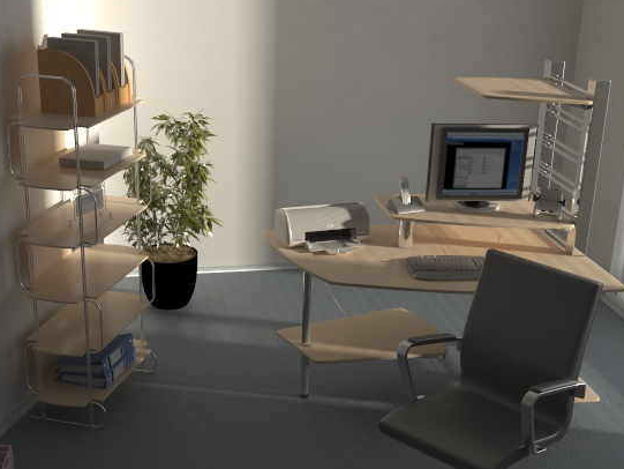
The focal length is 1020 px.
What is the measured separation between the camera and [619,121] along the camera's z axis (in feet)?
19.8

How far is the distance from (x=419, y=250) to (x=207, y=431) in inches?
51.1

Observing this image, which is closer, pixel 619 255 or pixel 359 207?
pixel 359 207

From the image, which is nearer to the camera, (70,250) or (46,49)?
(46,49)

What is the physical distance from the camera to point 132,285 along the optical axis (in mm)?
6204

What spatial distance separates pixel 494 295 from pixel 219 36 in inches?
110

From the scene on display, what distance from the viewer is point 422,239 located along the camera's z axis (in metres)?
4.98

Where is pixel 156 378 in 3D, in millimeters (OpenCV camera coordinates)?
(-773, 715, 5087)

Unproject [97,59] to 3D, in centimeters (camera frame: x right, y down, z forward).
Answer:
(-89, -72, 433)

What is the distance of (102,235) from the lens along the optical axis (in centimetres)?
444

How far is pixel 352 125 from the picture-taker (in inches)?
250

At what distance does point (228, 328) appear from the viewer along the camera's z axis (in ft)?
18.6

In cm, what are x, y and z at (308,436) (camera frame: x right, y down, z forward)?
(-2, 91, 460)

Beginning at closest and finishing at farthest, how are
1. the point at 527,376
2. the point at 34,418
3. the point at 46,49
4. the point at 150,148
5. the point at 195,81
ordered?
the point at 527,376 → the point at 46,49 → the point at 34,418 → the point at 150,148 → the point at 195,81

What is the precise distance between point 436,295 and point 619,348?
3.84 feet

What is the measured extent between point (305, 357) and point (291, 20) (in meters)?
2.20

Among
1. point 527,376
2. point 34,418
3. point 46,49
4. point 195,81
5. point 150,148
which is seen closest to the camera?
point 527,376

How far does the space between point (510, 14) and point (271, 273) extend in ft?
7.16

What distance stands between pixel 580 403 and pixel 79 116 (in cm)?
272

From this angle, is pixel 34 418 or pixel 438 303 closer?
pixel 34 418

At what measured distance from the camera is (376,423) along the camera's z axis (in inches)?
186

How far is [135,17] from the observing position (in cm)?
588

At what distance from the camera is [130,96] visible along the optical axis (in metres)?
4.64
